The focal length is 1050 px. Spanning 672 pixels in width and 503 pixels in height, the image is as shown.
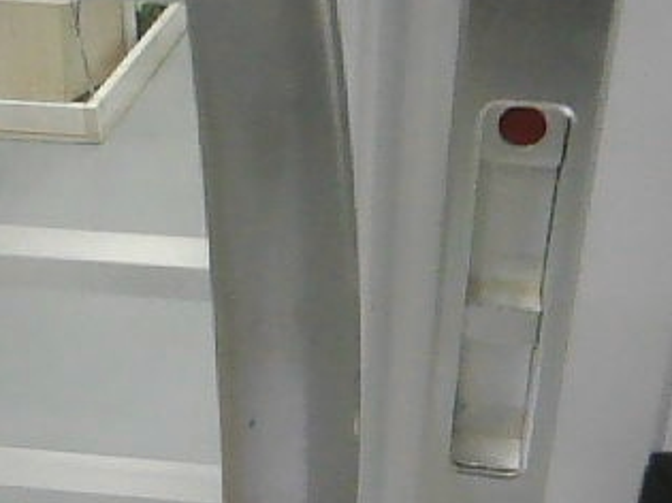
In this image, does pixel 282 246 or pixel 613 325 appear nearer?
pixel 282 246

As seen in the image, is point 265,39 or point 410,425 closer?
point 265,39

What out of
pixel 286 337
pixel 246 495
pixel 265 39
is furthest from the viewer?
pixel 246 495

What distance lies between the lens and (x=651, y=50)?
0.663 ft

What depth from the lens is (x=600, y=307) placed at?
22.6cm

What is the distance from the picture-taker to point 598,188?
0.214 metres

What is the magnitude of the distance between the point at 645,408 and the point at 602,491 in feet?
0.081

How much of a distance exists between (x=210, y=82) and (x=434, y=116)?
0.203 feet

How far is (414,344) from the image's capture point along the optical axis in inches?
9.93

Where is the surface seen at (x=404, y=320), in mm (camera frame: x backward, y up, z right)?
(-255, -17, 16)

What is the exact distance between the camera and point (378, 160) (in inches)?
10.32

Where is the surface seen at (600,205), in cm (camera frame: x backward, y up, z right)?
(-21.6, 0.9, 5.3)

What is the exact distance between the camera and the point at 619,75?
0.204 meters

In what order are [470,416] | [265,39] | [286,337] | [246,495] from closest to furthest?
[265,39]
[286,337]
[246,495]
[470,416]

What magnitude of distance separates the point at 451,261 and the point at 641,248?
39mm

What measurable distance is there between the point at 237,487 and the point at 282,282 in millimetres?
73

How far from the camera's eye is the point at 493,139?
8.27 inches

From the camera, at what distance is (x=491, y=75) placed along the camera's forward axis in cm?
20.4

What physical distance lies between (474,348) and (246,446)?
5.9 cm

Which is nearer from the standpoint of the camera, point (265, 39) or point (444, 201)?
point (265, 39)

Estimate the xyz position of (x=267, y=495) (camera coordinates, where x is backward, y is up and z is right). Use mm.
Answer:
(-193, -45, -13)

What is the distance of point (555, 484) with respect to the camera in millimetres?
246

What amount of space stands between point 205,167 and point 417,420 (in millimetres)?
110
